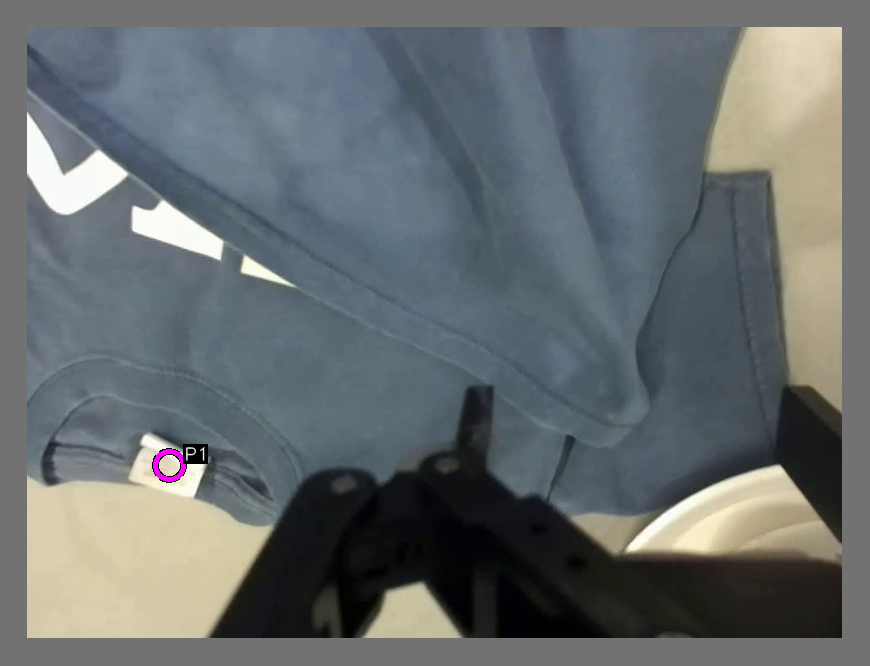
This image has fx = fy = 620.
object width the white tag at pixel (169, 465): 3.5 centimetres.
